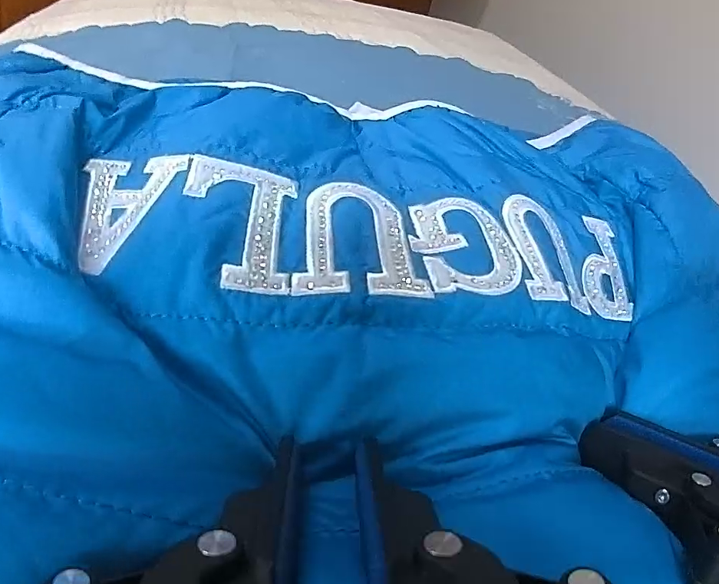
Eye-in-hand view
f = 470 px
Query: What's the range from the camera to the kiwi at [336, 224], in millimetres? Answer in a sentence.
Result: This image doesn't seem to have a kiwi in it.
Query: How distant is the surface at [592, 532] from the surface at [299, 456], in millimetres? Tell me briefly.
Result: Straight line: 88 mm.
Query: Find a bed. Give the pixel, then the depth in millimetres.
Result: [246, 13], 591 mm
